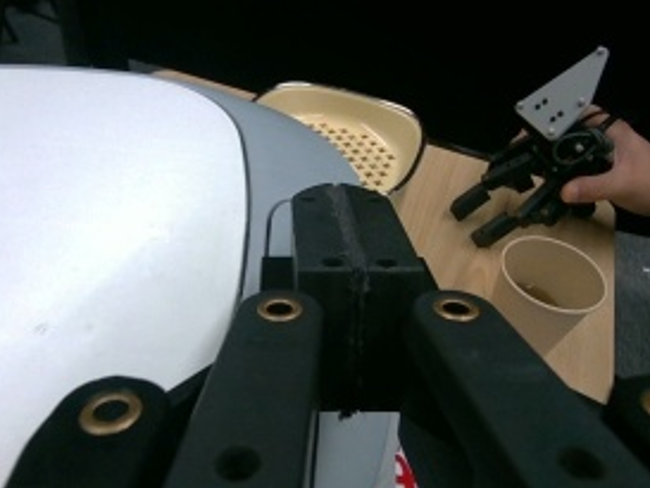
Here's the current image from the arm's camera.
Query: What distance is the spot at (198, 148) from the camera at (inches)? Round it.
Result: 6
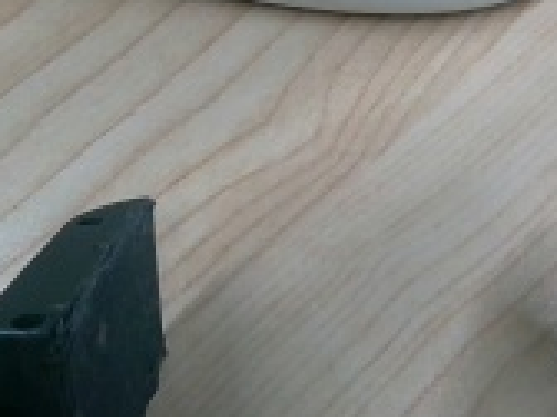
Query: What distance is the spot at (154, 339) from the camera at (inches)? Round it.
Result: 4
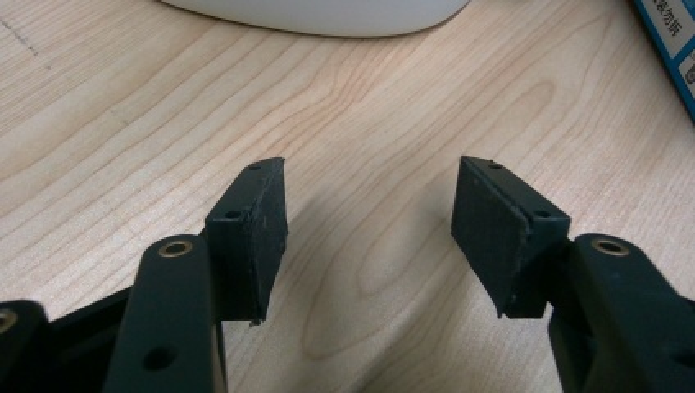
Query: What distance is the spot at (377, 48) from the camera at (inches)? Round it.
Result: 6
